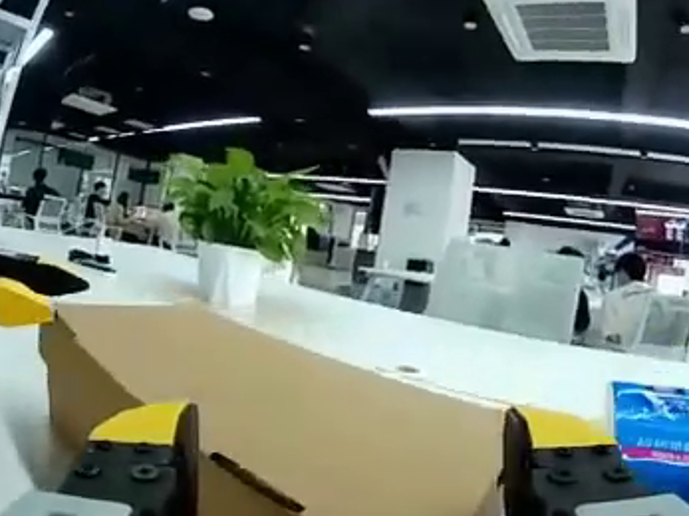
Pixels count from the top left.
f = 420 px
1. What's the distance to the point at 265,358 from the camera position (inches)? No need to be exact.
10
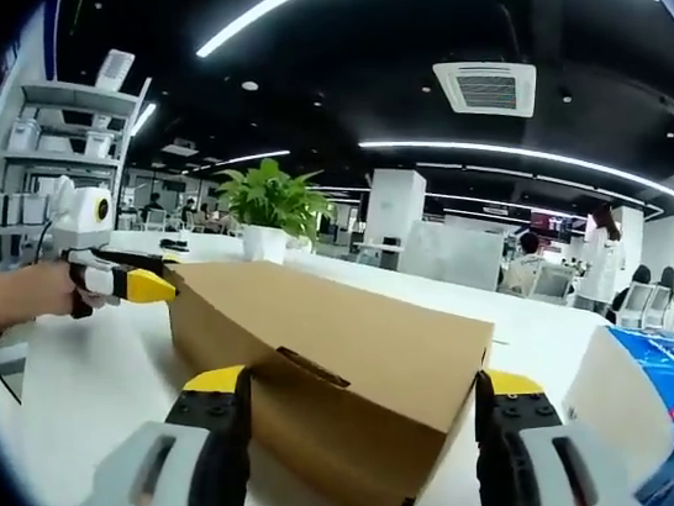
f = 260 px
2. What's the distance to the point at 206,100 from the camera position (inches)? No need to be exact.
124
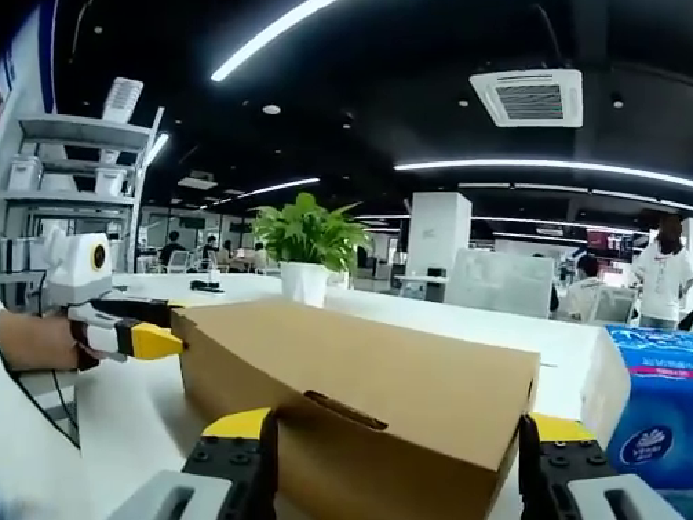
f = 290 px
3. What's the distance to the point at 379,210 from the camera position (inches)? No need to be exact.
222
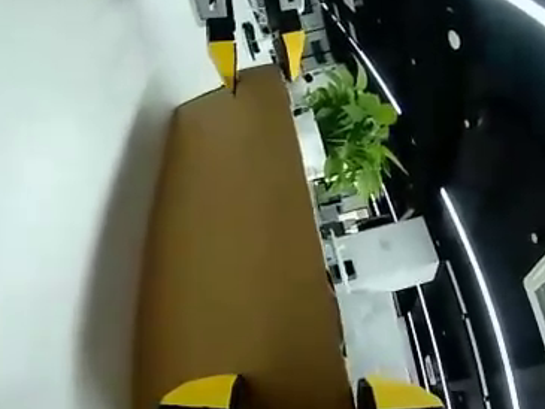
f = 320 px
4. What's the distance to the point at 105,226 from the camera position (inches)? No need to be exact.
6
